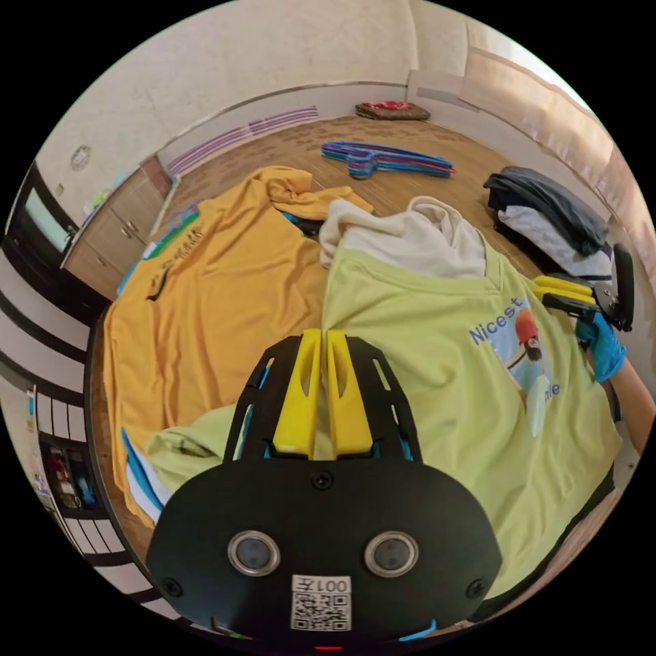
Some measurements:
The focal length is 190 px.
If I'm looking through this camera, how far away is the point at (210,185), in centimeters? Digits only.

72.7

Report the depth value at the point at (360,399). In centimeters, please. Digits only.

7.8

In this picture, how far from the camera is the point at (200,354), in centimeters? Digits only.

24.0

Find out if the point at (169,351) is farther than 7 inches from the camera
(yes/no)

yes

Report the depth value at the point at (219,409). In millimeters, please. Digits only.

199

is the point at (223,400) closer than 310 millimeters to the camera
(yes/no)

yes

